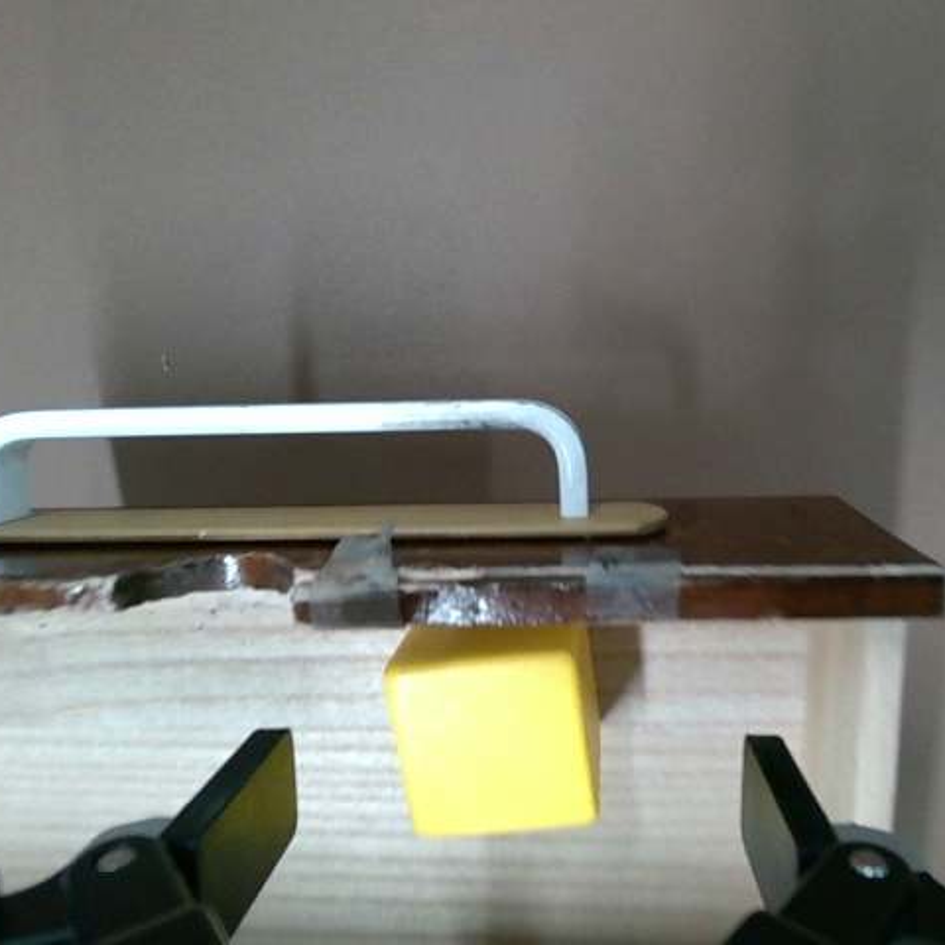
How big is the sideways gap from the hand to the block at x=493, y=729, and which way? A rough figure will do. 1 cm to the left
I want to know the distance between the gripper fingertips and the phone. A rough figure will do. not in this picture
